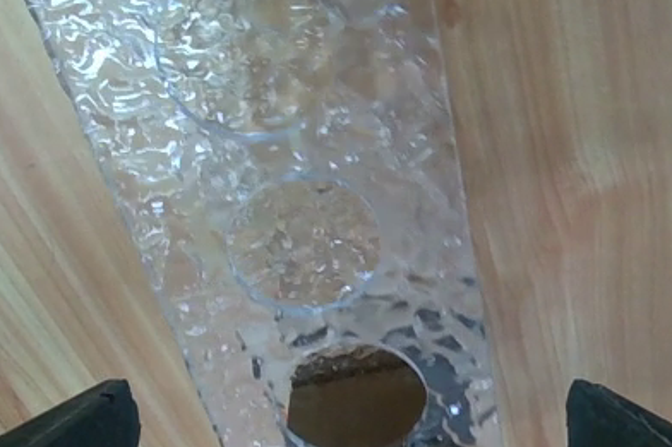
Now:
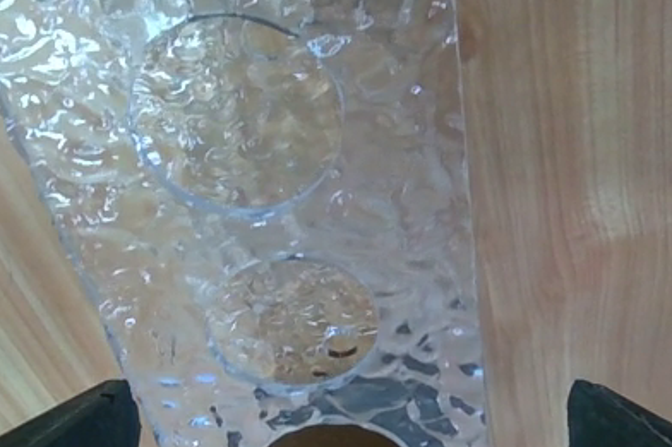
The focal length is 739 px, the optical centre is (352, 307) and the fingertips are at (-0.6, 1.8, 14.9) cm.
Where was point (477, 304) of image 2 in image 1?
[472, 243]
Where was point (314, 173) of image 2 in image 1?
[314, 97]
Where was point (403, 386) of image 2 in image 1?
[408, 302]
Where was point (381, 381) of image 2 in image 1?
[387, 297]
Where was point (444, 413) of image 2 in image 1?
[448, 329]
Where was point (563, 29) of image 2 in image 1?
out of view
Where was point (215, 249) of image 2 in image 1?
[233, 173]
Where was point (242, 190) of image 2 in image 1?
[253, 117]
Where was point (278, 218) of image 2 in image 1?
[287, 141]
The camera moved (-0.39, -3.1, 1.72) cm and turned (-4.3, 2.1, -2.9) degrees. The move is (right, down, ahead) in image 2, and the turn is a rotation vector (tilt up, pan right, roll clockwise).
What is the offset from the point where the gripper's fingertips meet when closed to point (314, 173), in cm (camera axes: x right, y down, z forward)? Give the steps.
Same point in image 1: (314, 97)
Lens distortion: small
Corrected for the turn = (314, 97) rotated by (4.3, -2.1, 2.9) degrees = (298, 33)
Disparity in y = 33 - 173 = -140 px
Pixels from centre = 33 - 307 = -274 px
Depth = (focal length * move down - pixels from centre * move ahead) / disparity = (739 * (-3.1) - (-274) * 1.72) / (-140) = (-2290.9 - (-471.28)) / (-140) = -1819.62 / (-140) = 13.0 cm
Right of the camera = (x - centre x) * depth / focal length = (314 - 352) * 13.0 / 739 = -0.7 cm
Down from the camera = (y - centre y) * depth / focal length = (173 - 307) * 13.0 / 739 = -2.4 cm
From the fingertips = (right, down, depth) - fingertips = (-0.7, -2.4, 13.0) - (-0.6, 1.8, 14.9) = (-0.1, -4.2, -1.9) cm
Between the fingers? no
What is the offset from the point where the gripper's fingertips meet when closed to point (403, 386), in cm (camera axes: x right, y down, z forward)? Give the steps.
Same point in image 1: (408, 302)
Lens distortion: small
Corrected for the turn = (408, 302) rotated by (4.3, -2.1, 2.9) degrees = (383, 249)
Disparity in y = 249 - 386 = -137 px
Pixels from centre = 249 - 307 = -58 px
Depth = (focal length * move down - pixels from centre * move ahead) / disparity = (739 * (-3.1) - (-58) * 1.72) / (-137) = (-2290.9 - (-99.76)) / (-137) = -2191.14 / (-137) = 16.0 cm
Right of the camera = (x - centre x) * depth / focal length = (403 - 352) * 16.0 / 739 = 1.1 cm
Down from the camera = (y - centre y) * depth / focal length = (386 - 307) * 16.0 / 739 = 1.7 cm
From the fingertips = (right, down, depth) - fingertips = (1.1, 1.7, 16.0) - (-0.6, 1.8, 14.9) = (1.7, -0.1, 1.1) cm
Between the fingers? maybe
